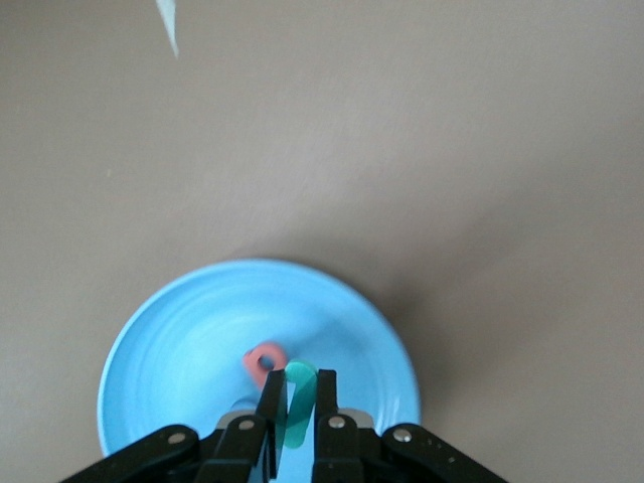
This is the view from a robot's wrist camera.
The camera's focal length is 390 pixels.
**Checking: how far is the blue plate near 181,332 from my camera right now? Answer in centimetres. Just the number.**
25.0

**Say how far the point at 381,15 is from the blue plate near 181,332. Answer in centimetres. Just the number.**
23.6

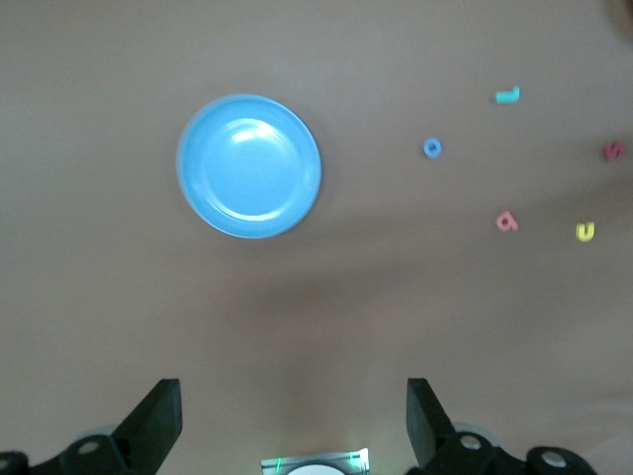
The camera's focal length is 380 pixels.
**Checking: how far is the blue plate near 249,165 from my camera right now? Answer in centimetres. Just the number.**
55.2

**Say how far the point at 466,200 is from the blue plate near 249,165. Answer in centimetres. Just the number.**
32.5

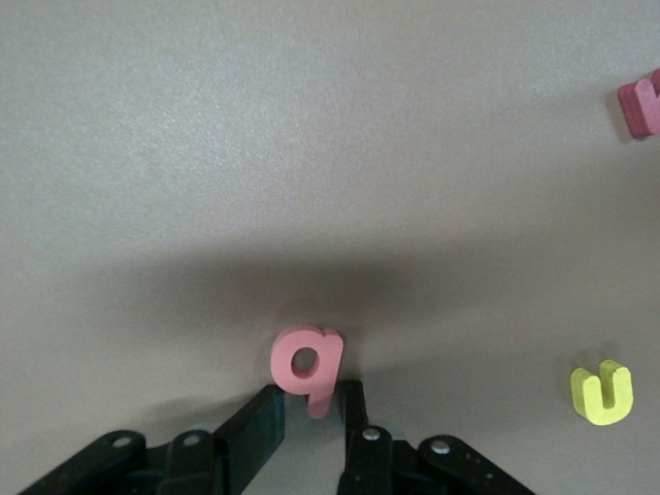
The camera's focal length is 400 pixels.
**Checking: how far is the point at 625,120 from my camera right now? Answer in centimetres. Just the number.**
15.9

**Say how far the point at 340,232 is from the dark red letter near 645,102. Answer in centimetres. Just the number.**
12.7

